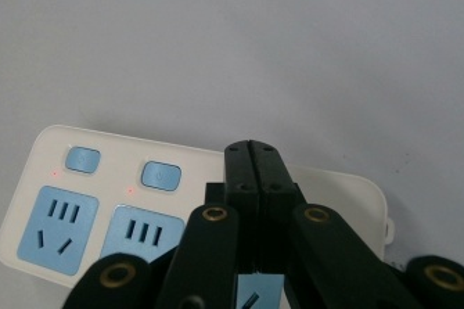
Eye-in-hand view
Input: If the ratio of the length of the button at column 161, row 173 to the length of the socket at column 53, row 243 were reported as less than 1, would that be an error?
Output: no
Input: Could the robot's hand more easily wrap fully around the button at column 161, row 173 than around the socket at column 53, row 243?
Output: yes
Input: If this photo were rotated 90 degrees counterclockwise, would the socket at column 53, row 243 end up nearer the top or bottom?
Output: bottom
Input: If only the right half of the picture were kept, would the power strip at column 110, row 191 be cropped out?
Output: yes
